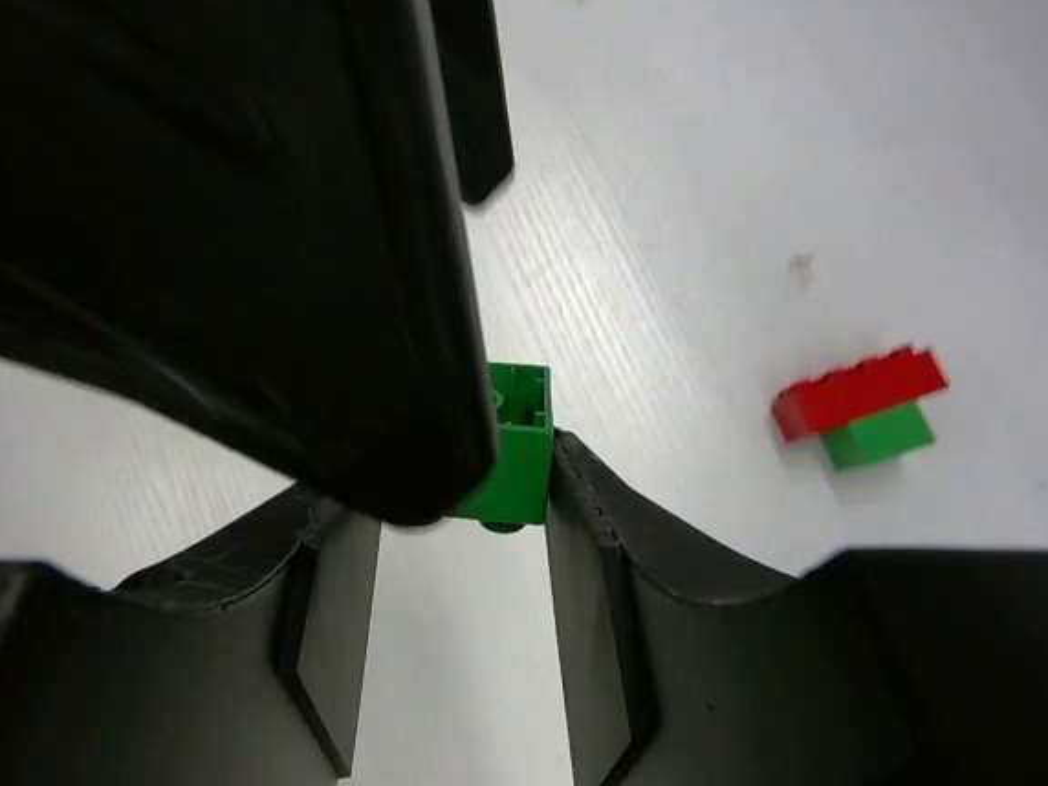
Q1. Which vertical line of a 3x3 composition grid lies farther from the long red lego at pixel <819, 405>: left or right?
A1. left

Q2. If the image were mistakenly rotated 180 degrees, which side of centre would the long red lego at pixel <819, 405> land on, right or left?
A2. left

